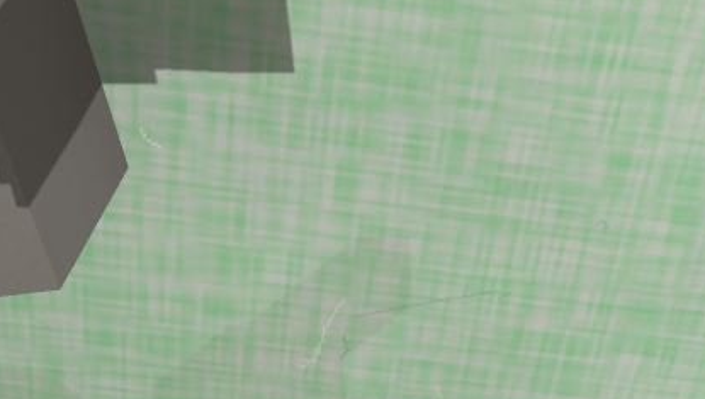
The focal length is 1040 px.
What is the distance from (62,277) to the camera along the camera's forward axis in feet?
0.542

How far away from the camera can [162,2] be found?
0.604ft

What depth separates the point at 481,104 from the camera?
7.43 inches

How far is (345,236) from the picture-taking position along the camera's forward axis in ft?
0.670

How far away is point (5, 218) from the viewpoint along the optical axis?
15.9cm

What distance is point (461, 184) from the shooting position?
19.7cm

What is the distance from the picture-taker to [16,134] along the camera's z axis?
157mm
